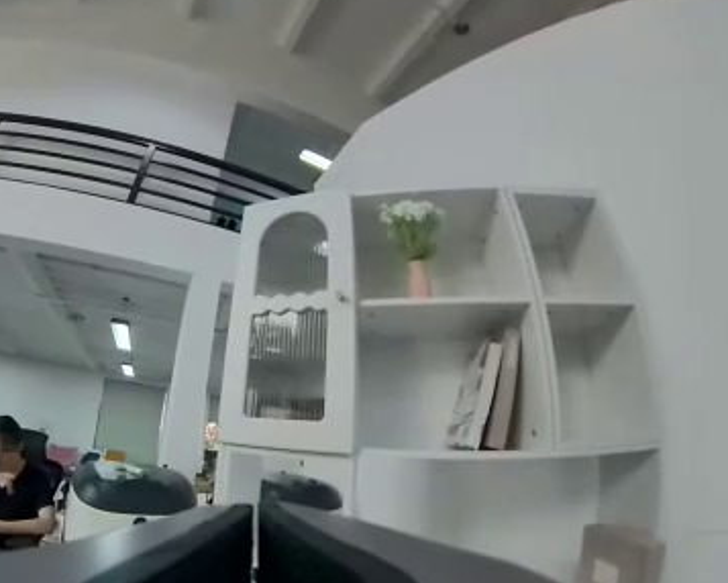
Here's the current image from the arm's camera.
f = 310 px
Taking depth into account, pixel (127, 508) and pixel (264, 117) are 430.9 cm apart.
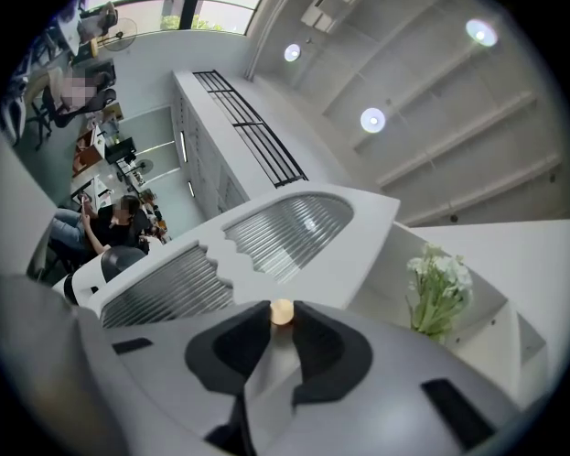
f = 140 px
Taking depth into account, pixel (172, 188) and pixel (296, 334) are 796.9 cm apart.
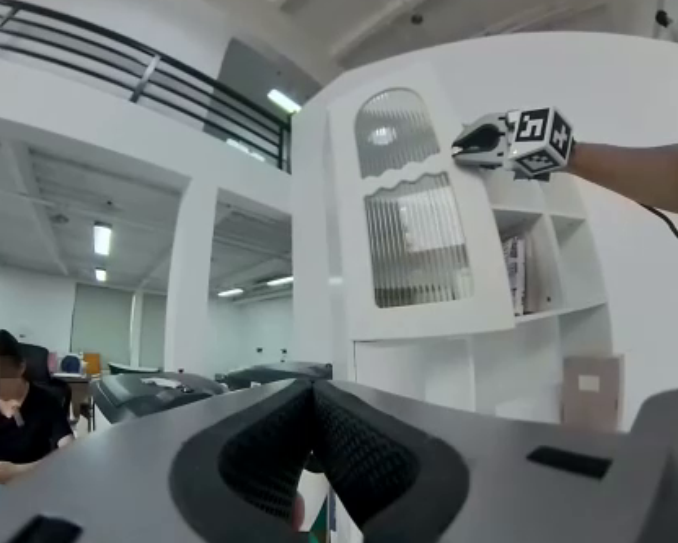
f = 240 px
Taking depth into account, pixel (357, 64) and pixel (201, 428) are 572.9 cm apart.
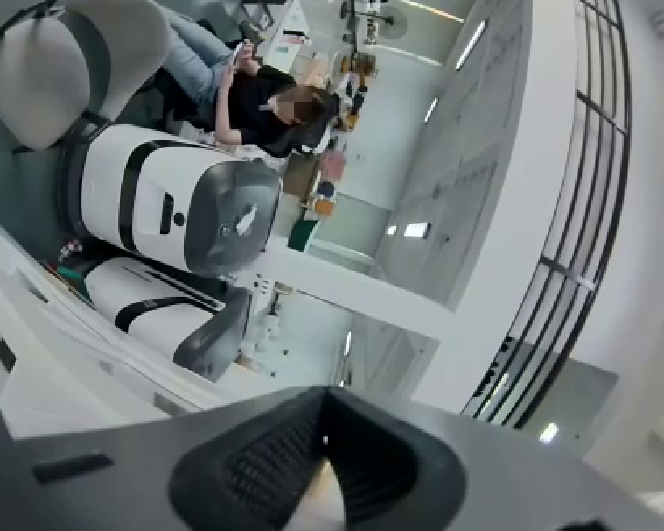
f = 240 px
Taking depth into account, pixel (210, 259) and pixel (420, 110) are 694.1 cm apart.
